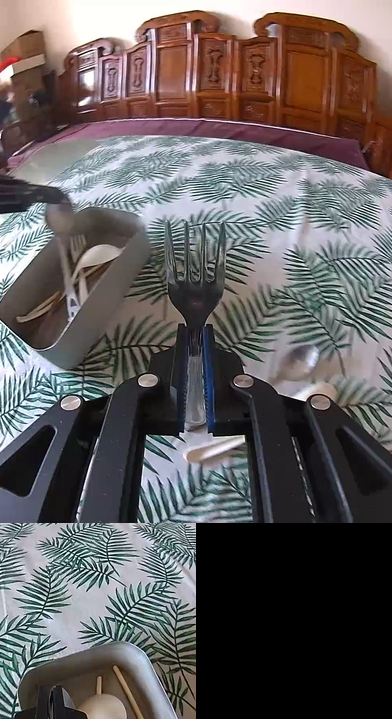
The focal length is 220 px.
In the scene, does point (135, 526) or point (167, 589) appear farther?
point (135, 526)

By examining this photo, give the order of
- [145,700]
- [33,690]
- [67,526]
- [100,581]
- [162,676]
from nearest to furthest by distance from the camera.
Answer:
1. [33,690]
2. [145,700]
3. [162,676]
4. [100,581]
5. [67,526]

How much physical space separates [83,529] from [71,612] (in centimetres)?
22.3

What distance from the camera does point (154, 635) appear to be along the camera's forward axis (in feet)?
0.937

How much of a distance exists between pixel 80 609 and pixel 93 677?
0.102 meters

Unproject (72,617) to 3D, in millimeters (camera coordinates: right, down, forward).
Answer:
(-34, -5, 293)

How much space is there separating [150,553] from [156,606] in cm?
13.2

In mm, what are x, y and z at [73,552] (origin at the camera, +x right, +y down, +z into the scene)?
(-40, -121, 379)

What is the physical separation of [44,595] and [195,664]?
0.226 meters

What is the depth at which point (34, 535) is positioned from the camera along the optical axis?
409 mm

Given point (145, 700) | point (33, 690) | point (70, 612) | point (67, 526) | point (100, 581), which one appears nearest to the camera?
point (33, 690)

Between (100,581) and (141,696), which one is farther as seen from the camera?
(100,581)

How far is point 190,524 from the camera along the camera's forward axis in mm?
507

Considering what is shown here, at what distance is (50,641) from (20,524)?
0.311 meters

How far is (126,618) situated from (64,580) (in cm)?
11.0

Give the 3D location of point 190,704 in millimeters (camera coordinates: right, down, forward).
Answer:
(112, 93, 234)

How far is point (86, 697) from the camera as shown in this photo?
0.225 meters

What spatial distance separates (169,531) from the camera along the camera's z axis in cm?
46.8

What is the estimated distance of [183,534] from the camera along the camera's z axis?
0.467 metres

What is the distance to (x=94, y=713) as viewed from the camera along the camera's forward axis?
19.5 centimetres

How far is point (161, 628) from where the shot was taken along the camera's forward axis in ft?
0.961

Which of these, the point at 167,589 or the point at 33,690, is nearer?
the point at 33,690

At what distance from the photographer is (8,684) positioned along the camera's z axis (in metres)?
0.227
